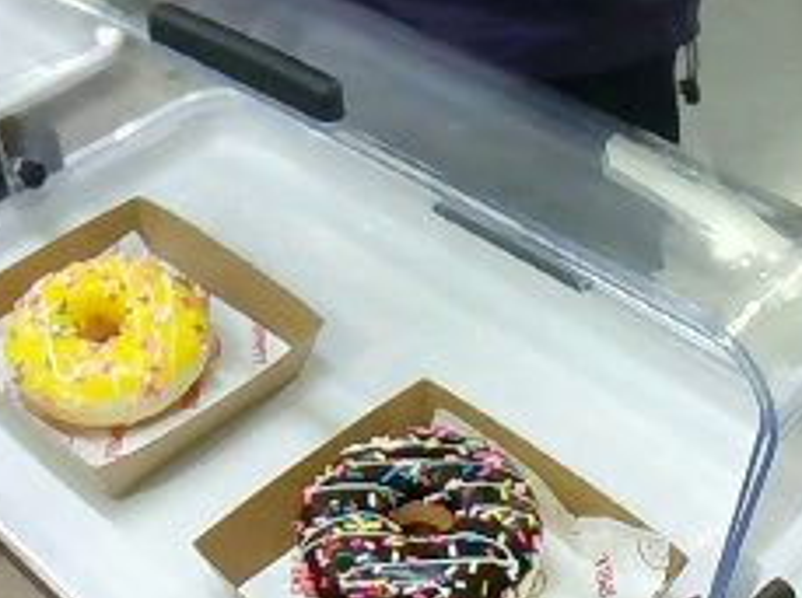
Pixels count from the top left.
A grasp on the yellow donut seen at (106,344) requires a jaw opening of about 9.3 centimeters.
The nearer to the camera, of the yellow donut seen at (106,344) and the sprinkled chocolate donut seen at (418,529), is the sprinkled chocolate donut.
